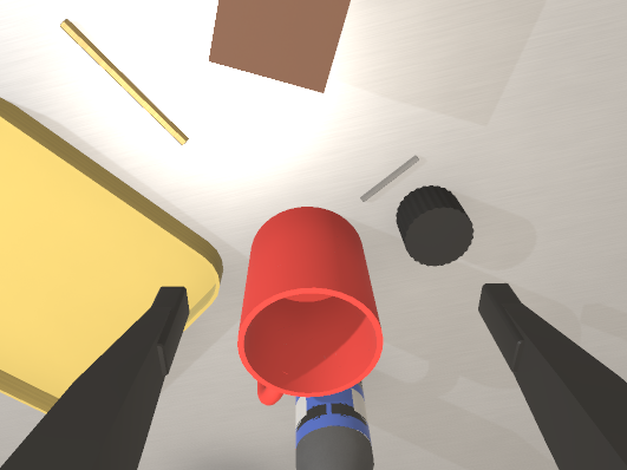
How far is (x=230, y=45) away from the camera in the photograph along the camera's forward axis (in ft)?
0.623

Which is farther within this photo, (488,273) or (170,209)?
(488,273)

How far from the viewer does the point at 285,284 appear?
0.220 metres

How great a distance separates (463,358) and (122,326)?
0.778 ft

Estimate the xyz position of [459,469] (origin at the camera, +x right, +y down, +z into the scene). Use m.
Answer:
(0.124, 0.199, 0.413)

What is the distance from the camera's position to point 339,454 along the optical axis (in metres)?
0.275

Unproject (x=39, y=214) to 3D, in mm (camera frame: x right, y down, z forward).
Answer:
(-157, -12, 277)

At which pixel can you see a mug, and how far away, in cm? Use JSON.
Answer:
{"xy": [311, 324], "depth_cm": 29.4}

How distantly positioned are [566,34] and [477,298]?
0.526 feet

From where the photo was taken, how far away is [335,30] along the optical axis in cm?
18.9

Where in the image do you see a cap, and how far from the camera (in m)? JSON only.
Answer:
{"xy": [433, 226], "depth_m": 0.261}

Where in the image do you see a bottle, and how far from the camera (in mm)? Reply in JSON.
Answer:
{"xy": [334, 456], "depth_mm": 275}

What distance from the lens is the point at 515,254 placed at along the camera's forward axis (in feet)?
1.000

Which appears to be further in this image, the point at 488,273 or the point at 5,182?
the point at 488,273

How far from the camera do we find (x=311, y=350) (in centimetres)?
27.5

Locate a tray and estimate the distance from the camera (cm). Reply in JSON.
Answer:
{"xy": [39, 252], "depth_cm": 28.9}

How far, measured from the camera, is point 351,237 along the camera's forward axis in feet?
0.893

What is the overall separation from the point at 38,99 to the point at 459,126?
0.219 metres

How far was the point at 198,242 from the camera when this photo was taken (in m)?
0.285

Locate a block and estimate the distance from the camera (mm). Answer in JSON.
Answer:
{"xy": [282, 19], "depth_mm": 186}

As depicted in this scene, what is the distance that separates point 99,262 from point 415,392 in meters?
0.240
